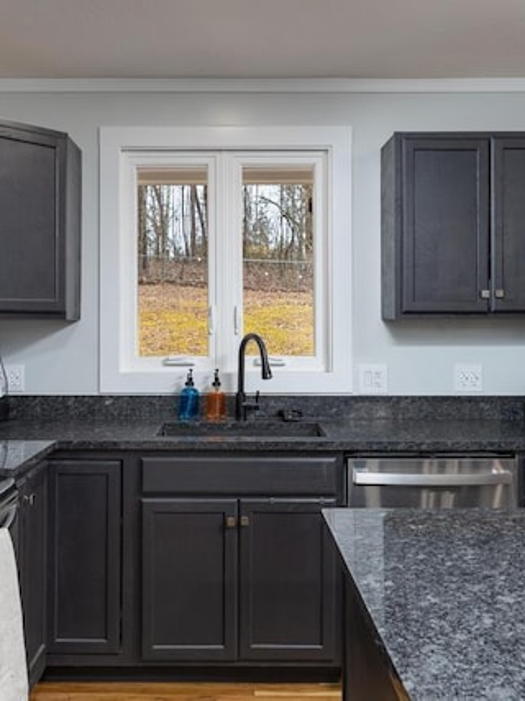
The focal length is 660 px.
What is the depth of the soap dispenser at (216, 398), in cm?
287.1
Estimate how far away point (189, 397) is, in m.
2.873
